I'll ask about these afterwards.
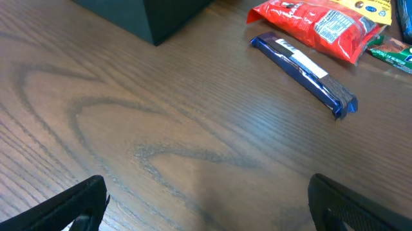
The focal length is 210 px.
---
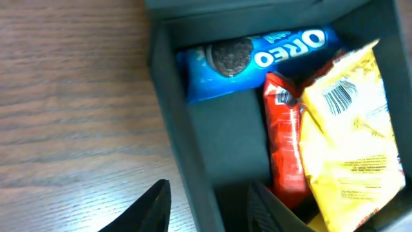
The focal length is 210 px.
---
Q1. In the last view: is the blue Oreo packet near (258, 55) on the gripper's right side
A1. yes

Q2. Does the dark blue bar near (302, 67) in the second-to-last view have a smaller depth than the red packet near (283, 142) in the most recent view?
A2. no

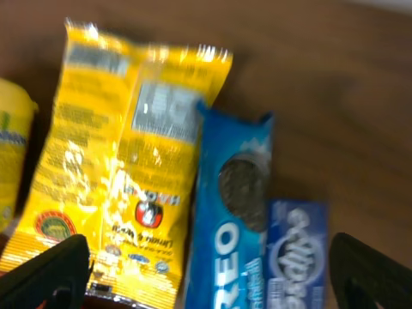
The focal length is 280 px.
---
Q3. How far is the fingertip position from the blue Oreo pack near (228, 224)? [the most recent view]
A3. 6.3 cm

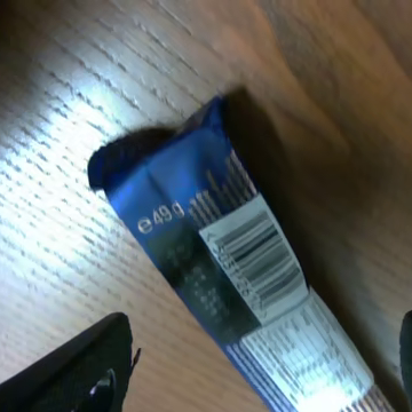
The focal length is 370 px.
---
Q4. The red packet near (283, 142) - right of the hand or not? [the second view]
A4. yes

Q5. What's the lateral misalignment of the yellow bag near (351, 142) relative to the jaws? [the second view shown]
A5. right: 10.7 cm

